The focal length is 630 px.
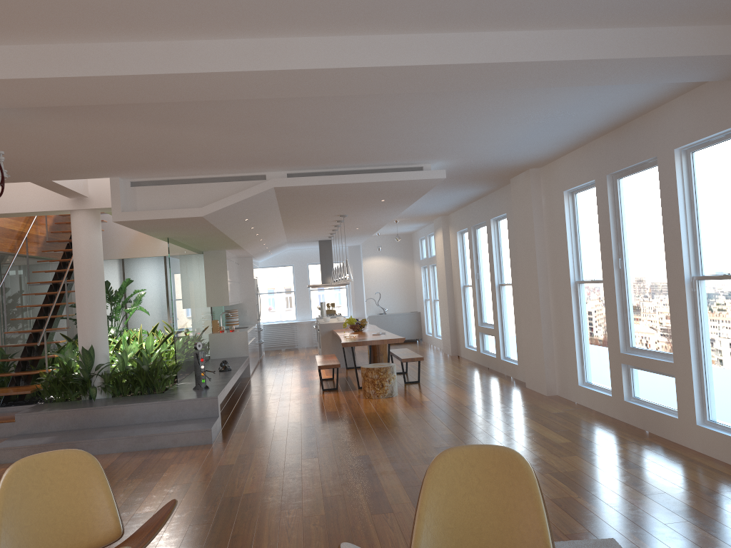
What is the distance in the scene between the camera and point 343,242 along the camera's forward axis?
48.6ft

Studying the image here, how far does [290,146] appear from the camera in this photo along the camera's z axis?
5.52m

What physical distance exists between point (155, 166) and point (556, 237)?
172 inches

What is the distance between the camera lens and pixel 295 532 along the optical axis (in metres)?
3.79

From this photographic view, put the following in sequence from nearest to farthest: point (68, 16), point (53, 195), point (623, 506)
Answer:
point (68, 16) → point (623, 506) → point (53, 195)

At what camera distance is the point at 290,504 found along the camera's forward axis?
4.31 m

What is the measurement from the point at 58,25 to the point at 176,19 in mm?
560

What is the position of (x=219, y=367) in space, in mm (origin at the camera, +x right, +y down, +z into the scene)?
(-2094, 1336, 9080)

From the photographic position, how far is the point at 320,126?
16.1 feet

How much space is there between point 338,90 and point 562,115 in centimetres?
218

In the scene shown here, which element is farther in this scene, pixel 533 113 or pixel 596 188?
pixel 596 188

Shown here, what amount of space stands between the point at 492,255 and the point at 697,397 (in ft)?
16.2

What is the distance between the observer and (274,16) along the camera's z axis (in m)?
3.12

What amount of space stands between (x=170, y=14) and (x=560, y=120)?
3412 mm

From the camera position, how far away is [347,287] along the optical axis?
54.3ft

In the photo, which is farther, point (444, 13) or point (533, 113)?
point (533, 113)

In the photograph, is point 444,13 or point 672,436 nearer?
point 444,13

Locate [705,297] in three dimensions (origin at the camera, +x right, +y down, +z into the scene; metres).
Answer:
(2.56, 0.17, 4.76)

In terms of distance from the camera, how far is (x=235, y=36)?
3.32 m

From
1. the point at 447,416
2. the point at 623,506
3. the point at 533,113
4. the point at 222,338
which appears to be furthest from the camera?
the point at 222,338

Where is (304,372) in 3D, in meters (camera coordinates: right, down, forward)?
(-1.08, 1.75, 11.22)

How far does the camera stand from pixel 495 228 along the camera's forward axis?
377 inches

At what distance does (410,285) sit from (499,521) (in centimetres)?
1364
